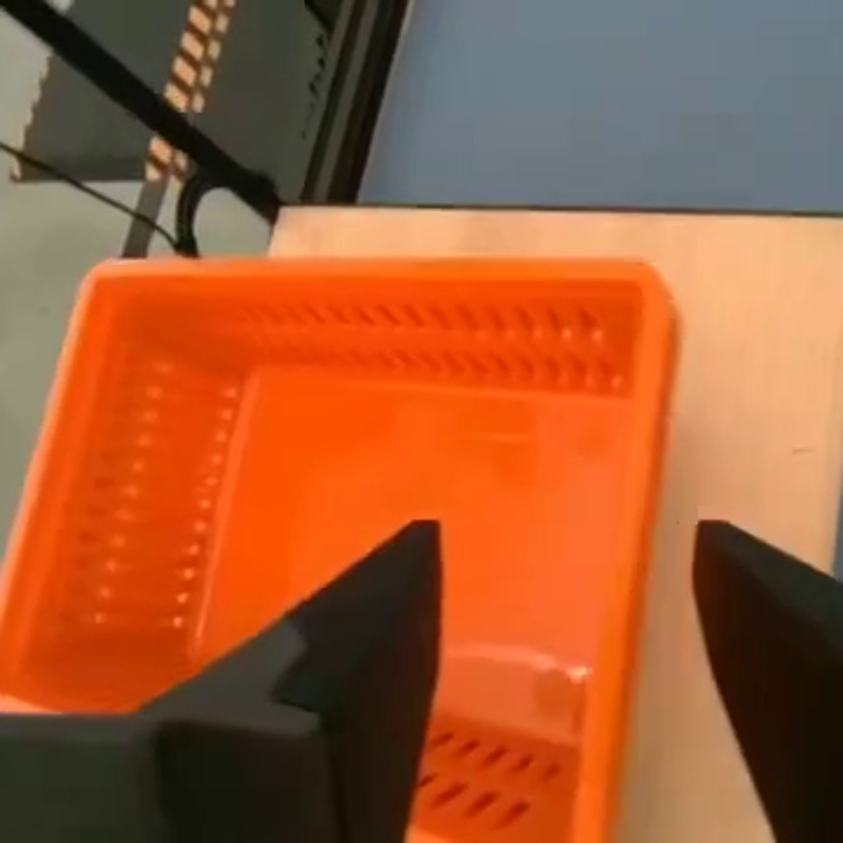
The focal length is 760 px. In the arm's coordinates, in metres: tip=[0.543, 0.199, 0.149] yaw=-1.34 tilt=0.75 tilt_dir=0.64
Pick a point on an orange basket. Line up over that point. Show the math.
Orange basket: pixel (331, 471)
Spot straight below the gripper: (673, 617)
Gap right in the image ≈ -0.101 m
Gap up in the image ≈ 0.047 m
Image right, in the arm's axes = (cos(yaw), sin(yaw)) = (cos(-1.34), sin(-1.34)) = (0.229, -0.973)
Image up, in the arm's axes = (-sin(yaw), cos(yaw)) = (0.973, 0.229)
Move = gap right · image right + gap up · image up = -0.101 · (0.229, -0.973) + 0.047 · (0.973, 0.229) = (0.023, 0.109) m
New position = tip + move = (0.543, 0.199) + (0.023, 0.109) = (0.566, 0.308) m
Length of the move = √(0.023² + 0.109²) = 0.111 m
Lined up already (within 0.02 m)? 0.111 ≥ 0.02, so no
